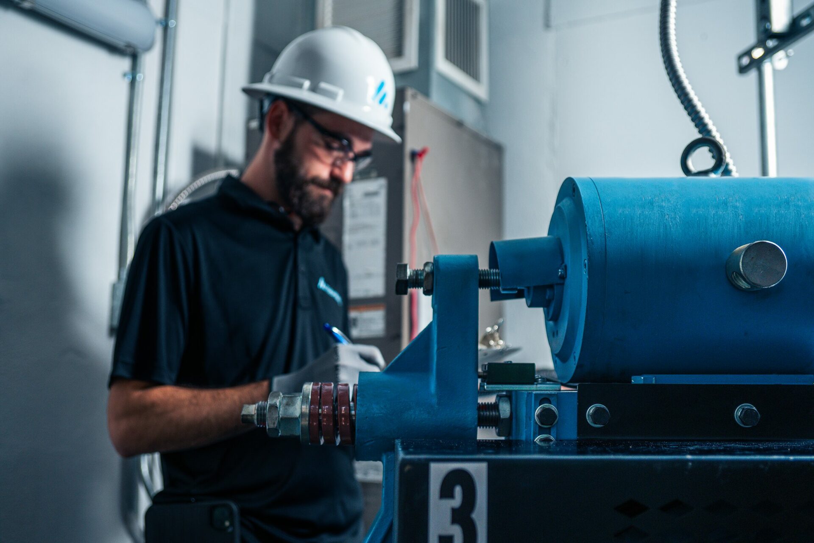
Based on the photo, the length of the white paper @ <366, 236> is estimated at 27 centimetres.
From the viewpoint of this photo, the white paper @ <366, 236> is 211 centimetres away.
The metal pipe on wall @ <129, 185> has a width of 2 centimetres.
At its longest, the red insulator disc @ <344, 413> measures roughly 7 centimetres.
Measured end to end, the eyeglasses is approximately 19 centimetres.
